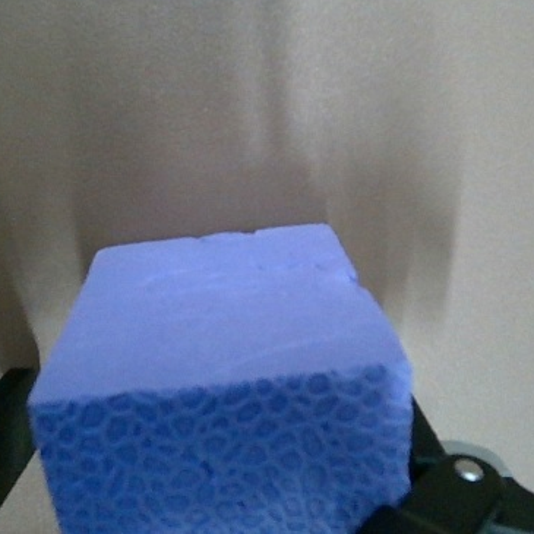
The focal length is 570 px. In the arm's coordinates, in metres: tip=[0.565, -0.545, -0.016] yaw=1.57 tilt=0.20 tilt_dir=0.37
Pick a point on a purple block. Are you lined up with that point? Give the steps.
Purple block: at (224, 386)
Where the gripper would land: (207, 403)
Error right in the image: about 0.003 m
Error up in the image: about 0.052 m
Image right, in the arm's axes = (cos(yaw), sin(yaw)) = (cos(1.57), sin(1.57)) = (0.001, 1.000)
Image up, in the arm's axes = (-sin(yaw), cos(yaw)) = (-1.000, 0.001)
Move = error right * image right + error up * image up = 0.003 * (0.001, 1.000) + 0.052 * (-1.000, 0.001) = (-0.052, 0.003) m
Target = tip + move = (0.565, -0.545) + (-0.052, 0.003) = (0.513, -0.542) m
Distance to move = sqrt((-0.052)^2 + 0.003^2) = 0.052 m
Lined up (within 0.02 m)? 0.052 >= 0.02, so no
